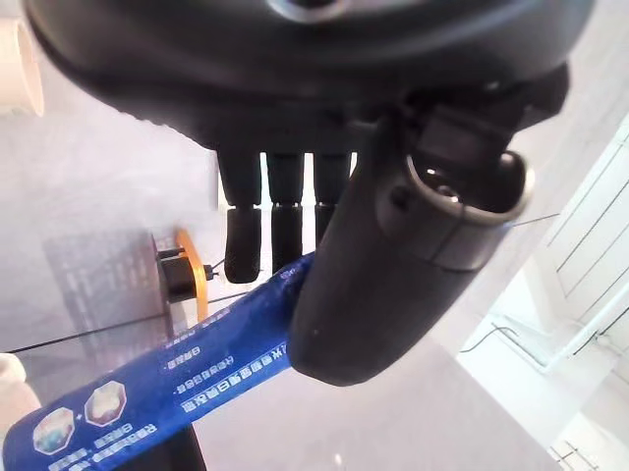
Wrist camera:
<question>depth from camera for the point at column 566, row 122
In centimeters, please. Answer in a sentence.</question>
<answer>Relative to the camera, the point at column 566, row 122 sits at a depth of 79.3 centimeters.</answer>
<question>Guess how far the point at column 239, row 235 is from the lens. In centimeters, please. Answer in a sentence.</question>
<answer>In camera coordinates, the point at column 239, row 235 has a depth of 13.3 centimeters.</answer>
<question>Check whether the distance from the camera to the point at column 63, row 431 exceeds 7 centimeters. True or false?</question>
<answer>True</answer>
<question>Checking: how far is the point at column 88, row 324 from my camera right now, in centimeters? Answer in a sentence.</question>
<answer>The point at column 88, row 324 is at a depth of 45.6 centimeters.</answer>
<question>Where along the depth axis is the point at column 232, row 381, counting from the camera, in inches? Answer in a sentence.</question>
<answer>Along the camera's viewing axis, the point at column 232, row 381 is 4.3 inches out.</answer>
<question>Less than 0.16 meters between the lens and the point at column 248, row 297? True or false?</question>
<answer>True</answer>
